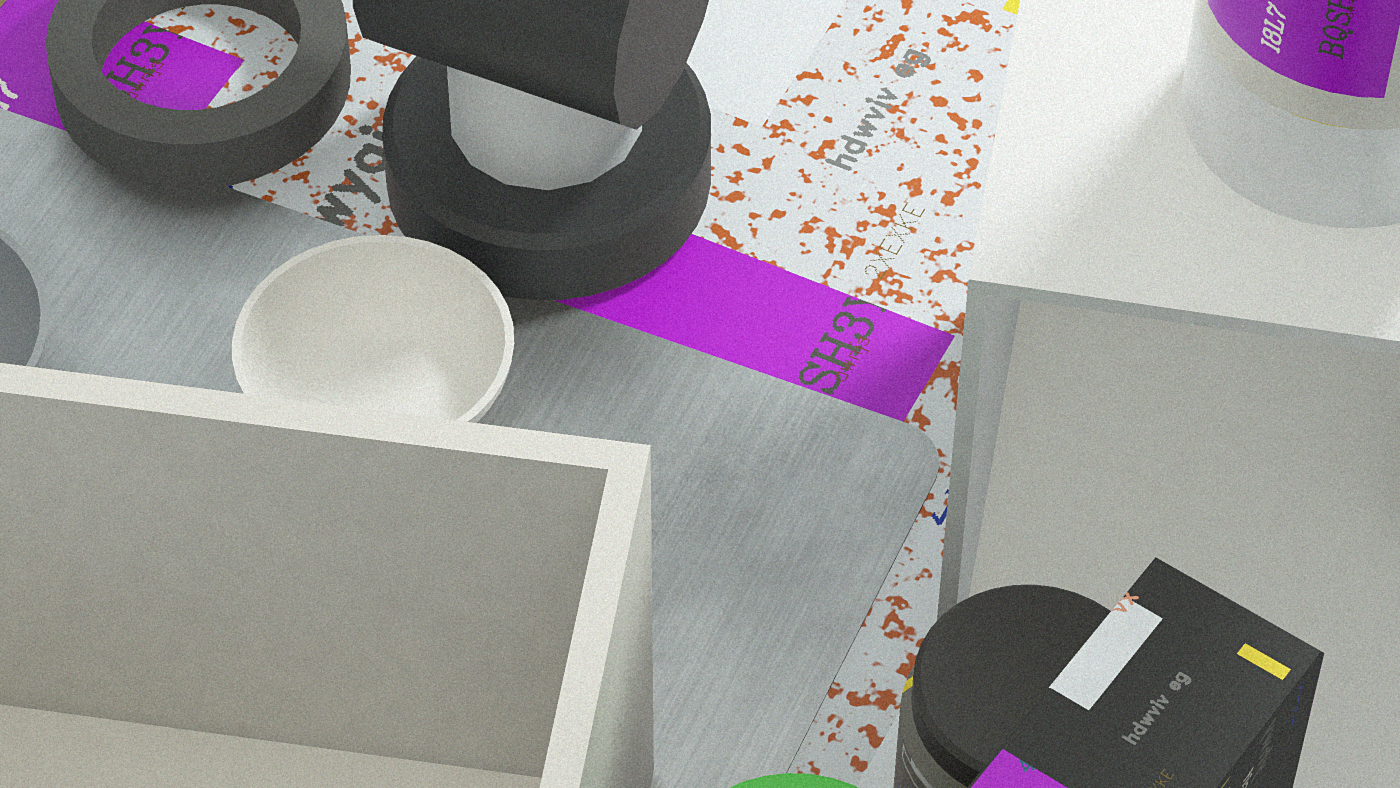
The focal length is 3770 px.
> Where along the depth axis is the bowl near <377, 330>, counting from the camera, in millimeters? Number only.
1311
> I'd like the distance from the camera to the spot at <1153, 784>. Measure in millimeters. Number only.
934
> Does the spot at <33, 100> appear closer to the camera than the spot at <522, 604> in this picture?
no
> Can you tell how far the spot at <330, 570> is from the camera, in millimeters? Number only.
1127
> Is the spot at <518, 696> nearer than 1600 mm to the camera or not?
yes
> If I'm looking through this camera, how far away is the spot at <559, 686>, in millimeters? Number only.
1157
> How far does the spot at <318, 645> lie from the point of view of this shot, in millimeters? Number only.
1160
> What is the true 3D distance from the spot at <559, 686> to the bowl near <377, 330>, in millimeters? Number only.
203
